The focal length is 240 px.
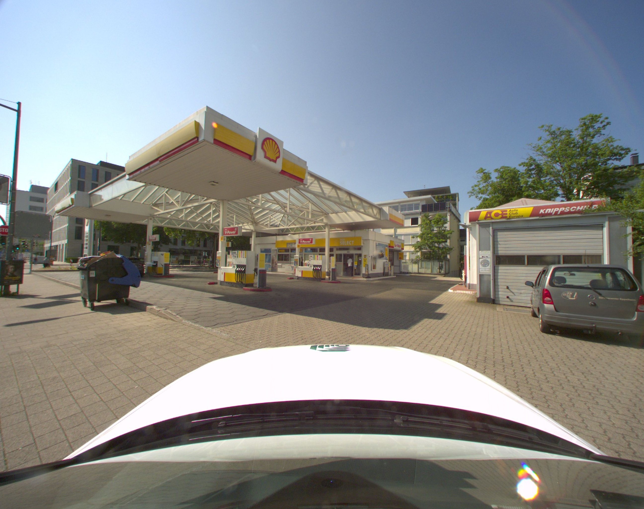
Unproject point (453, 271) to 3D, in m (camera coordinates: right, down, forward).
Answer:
(19.25, 2.81, 36.62)

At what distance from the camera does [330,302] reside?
8744 mm

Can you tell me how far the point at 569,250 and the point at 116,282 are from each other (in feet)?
48.8

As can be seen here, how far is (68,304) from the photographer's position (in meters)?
7.37

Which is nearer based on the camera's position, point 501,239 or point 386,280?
point 501,239

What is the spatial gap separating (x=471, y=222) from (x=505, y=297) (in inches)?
200

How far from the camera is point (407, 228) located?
38.0 m

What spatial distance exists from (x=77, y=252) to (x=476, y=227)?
86.8m

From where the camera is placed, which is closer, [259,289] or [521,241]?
[521,241]

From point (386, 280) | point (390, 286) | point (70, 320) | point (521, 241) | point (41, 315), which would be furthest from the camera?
point (386, 280)

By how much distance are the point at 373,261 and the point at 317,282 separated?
746 cm

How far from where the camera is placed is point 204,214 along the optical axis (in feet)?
91.0

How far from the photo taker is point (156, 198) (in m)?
19.8

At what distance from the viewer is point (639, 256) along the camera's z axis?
7.64 m

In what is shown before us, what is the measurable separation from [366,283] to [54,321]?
48.7ft

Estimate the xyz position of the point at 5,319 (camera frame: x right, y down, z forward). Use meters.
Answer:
(-7.42, 1.51, 5.57)

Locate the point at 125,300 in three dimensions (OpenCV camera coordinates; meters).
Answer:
(-6.11, 1.43, 7.33)

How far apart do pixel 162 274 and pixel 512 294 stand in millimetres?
21697

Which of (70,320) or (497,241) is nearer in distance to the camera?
(70,320)

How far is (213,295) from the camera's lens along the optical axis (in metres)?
9.72

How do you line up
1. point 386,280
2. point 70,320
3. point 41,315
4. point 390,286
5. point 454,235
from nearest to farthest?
1. point 70,320
2. point 41,315
3. point 390,286
4. point 386,280
5. point 454,235

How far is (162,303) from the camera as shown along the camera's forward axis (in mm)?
7623

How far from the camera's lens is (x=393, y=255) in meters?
30.7
